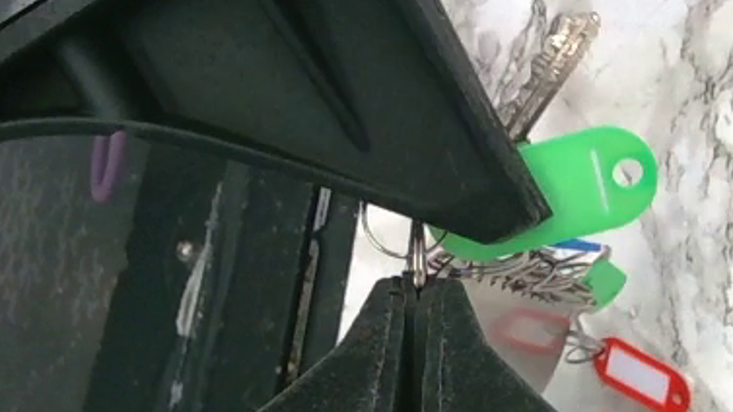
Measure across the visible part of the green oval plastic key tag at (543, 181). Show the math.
Physical size ~ 2.1 cm
Endpoints: (534, 144), (558, 240)
Size in the image = sqrt((558 - 534)**2 + (240 - 144)**2) = 99 px
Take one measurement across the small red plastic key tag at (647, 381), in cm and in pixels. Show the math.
Physical size ~ 4.4 cm
Endpoints: (598, 353), (690, 405)
Size in the image = sqrt((690 - 598)**2 + (405 - 353)**2) = 106 px
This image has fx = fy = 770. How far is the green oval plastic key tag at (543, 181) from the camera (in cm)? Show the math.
Depth = focal length * physical size / size in the image = 770 * 2.1 / 99 = 16.3 cm
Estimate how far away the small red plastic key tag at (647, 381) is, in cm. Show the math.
Depth = focal length * physical size / size in the image = 770 * 4.4 / 106 = 32.0 cm
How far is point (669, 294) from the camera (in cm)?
34.5
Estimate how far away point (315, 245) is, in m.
0.427
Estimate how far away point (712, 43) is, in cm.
38.2
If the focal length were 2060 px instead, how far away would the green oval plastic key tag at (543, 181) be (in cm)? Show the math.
Depth = focal length * physical size / size in the image = 2060 * 2.1 / 99 = 43.7 cm
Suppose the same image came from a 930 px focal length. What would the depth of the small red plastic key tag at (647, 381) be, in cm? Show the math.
Depth = focal length * physical size / size in the image = 930 * 4.4 / 106 = 38.6 cm
